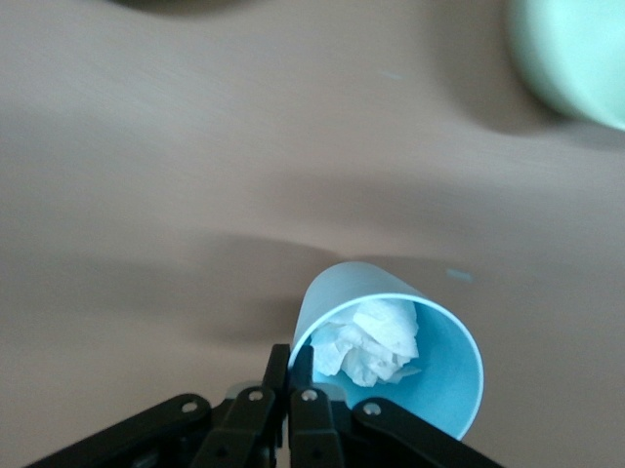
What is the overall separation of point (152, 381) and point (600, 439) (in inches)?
13.05

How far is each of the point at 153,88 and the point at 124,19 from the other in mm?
38

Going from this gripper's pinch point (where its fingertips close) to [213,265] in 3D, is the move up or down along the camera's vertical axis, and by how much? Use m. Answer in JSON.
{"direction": "up", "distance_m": 0.045}

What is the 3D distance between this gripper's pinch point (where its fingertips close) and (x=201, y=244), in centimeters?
10.9

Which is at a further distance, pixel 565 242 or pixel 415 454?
pixel 565 242

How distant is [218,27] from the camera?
20.7cm

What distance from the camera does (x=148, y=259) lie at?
0.234m

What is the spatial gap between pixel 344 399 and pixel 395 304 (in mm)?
61

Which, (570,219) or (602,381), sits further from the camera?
(602,381)

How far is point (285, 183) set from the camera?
22.9 cm

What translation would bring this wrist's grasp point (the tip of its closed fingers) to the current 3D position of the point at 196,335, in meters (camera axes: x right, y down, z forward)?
(-0.067, 0.002, 0.082)

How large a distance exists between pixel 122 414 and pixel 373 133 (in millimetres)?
250

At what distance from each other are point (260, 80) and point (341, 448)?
0.192m

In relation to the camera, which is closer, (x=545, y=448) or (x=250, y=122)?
(x=250, y=122)

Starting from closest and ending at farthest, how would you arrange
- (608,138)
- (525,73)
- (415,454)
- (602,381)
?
(415,454) → (525,73) → (608,138) → (602,381)

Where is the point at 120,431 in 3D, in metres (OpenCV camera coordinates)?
(-0.051, 0.051, 0.099)

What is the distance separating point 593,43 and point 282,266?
0.219m

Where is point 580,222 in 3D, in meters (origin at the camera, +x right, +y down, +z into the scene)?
(0.173, -0.010, 0.245)

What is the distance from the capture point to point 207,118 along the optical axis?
217mm

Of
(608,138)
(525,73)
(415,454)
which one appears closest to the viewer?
(415,454)

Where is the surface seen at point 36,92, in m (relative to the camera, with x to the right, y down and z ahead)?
(-0.155, -0.081, 0.209)

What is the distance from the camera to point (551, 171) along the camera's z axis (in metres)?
0.236

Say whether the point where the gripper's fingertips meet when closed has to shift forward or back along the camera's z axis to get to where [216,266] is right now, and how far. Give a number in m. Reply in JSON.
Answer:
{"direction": "forward", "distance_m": 0.073}

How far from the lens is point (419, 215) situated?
23.8cm

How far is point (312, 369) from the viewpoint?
14.2cm

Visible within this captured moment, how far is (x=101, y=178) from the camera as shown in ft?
0.726

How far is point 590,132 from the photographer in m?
0.232
